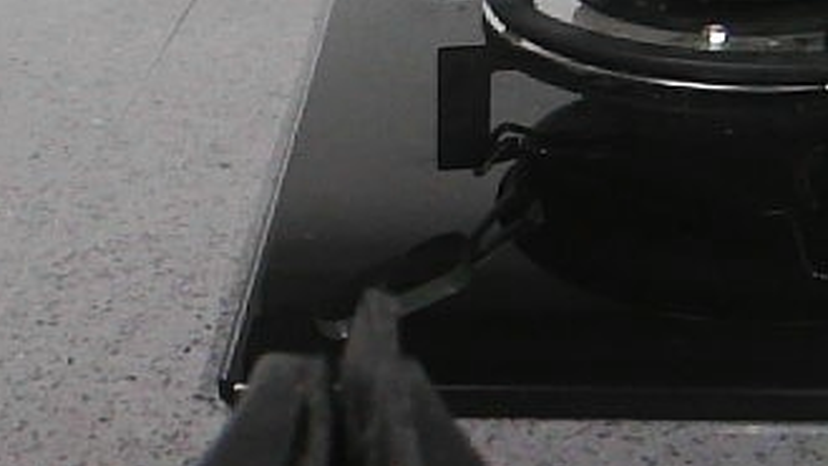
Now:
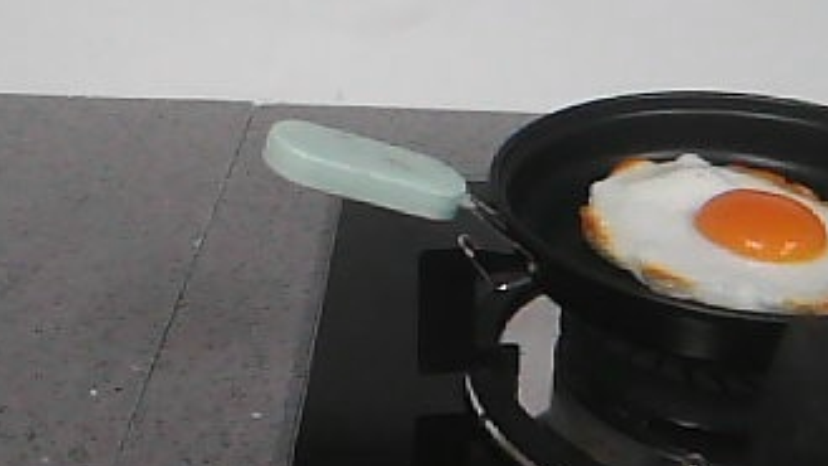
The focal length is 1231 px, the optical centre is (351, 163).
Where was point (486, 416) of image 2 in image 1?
[507, 30]
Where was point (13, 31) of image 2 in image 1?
out of view
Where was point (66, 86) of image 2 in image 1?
out of view
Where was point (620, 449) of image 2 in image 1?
[641, 28]
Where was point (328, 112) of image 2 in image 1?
out of view
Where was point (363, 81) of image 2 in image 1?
out of view
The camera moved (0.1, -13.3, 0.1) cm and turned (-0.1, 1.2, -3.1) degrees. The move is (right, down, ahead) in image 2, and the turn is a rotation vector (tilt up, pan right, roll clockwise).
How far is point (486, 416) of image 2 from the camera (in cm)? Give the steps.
Match in image 1: (507, 30)
Lens distortion: small
Corrected for the turn = (507, 30) rotated by (0.1, -1.2, 3.1) degrees = (488, 36)
Shift in y = 36 - 416 = -380 px
Pixels from centre = 36 - 163 = -127 px
Depth = (focal length * move down - pixels from centre * move ahead) / shift = (1231 * (-13.3) - (-127) * 0.1) / (-380) = (-16372.3 - (-12.7)) / (-380) = -16359.6 / (-380) = 43.1 cm
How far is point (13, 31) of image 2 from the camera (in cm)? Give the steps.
Match in image 1: out of view, so can't triangulate
Depth ~ 71.1 cm
